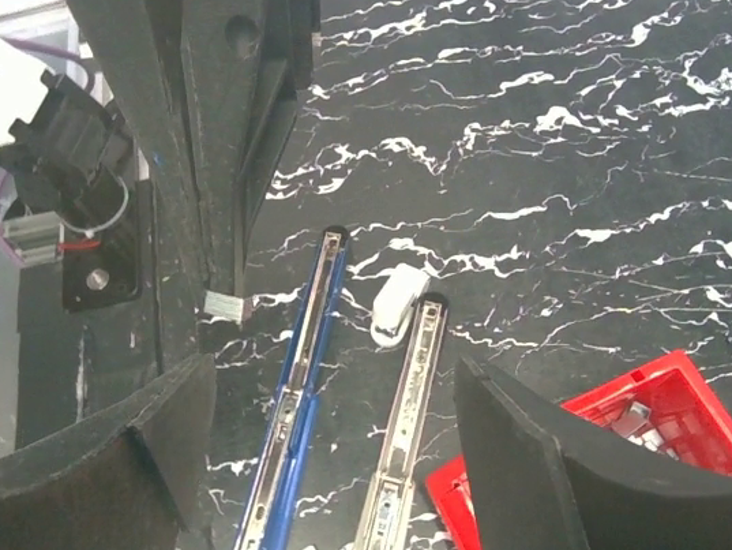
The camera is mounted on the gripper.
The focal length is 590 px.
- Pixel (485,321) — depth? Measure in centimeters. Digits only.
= 47.8
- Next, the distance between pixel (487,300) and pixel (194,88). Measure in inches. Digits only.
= 14.8
